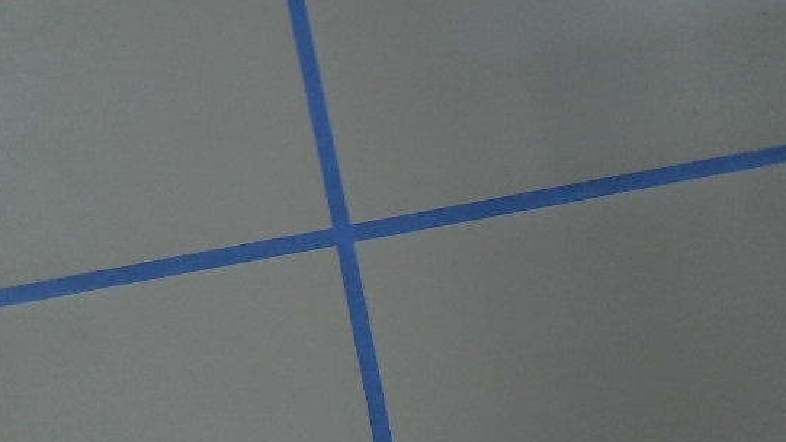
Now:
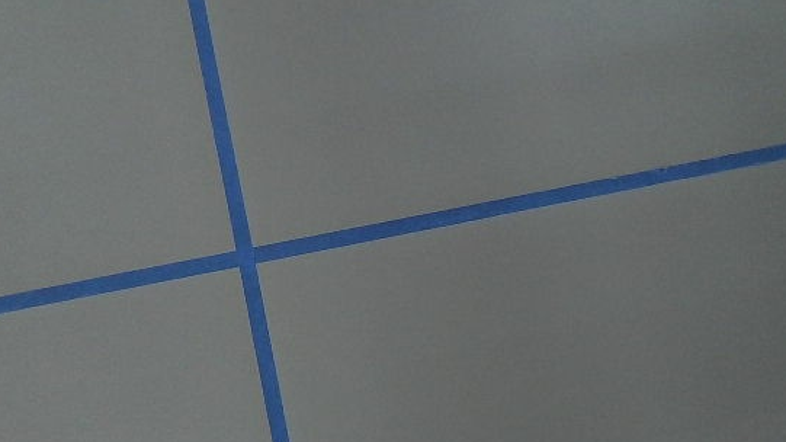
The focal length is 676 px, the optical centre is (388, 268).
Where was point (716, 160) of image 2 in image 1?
out of view
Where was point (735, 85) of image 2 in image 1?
out of view
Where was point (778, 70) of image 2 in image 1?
out of view
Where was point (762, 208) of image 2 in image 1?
out of view
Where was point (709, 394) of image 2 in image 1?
out of view
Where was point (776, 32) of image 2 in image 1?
out of view
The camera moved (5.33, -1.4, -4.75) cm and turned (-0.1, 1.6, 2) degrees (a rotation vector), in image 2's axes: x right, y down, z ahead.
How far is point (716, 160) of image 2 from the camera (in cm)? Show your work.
Same point in image 1: out of view, so can't triangulate
Depth by eye ≈ 42.7 cm
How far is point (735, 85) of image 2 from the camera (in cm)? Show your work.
Same point in image 1: out of view, so can't triangulate
Depth by eye ≈ 43.1 cm
